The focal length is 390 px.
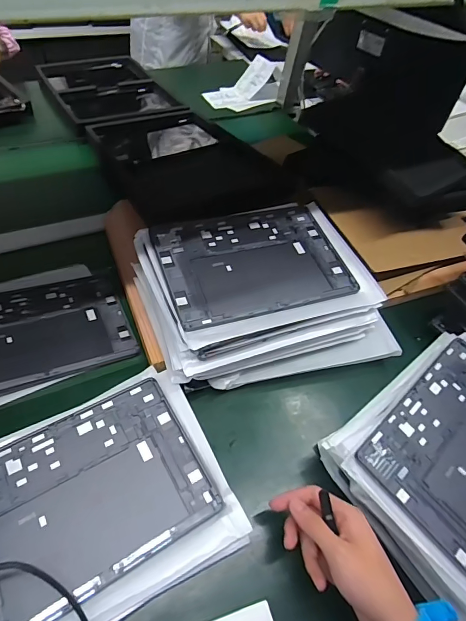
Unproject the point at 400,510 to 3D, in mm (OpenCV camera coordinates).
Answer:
(161, 195, 408)

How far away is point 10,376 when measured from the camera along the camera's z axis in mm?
484

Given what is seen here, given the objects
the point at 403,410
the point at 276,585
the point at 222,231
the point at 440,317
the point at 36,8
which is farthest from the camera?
the point at 440,317

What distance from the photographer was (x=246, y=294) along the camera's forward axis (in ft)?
1.685

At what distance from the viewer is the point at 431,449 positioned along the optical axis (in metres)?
0.458

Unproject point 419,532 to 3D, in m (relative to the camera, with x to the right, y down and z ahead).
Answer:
(0.176, 0.211, 0.402)

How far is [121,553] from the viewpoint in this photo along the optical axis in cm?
37.6

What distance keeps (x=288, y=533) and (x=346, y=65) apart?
1.290 meters

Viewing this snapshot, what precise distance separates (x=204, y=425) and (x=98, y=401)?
135 millimetres

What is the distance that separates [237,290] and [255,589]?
0.322m

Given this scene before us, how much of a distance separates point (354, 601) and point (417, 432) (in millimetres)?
191

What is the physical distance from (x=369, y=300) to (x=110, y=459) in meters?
0.382

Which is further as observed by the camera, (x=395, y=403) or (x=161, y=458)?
(x=395, y=403)

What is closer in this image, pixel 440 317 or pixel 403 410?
pixel 403 410

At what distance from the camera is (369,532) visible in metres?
0.383

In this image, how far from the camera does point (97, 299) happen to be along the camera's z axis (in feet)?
1.973

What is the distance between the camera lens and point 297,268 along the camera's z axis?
557 millimetres

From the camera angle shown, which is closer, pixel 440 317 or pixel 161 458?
pixel 161 458

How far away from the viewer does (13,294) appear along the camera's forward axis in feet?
1.857

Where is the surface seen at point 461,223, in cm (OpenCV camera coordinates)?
(43.0, -16.7, 78.3)

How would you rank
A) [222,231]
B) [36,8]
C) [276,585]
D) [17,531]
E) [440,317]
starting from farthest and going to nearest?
[440,317] > [222,231] > [276,585] > [17,531] > [36,8]

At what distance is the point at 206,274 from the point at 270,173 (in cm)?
36.9

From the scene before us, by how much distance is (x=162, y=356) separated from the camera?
0.503 meters
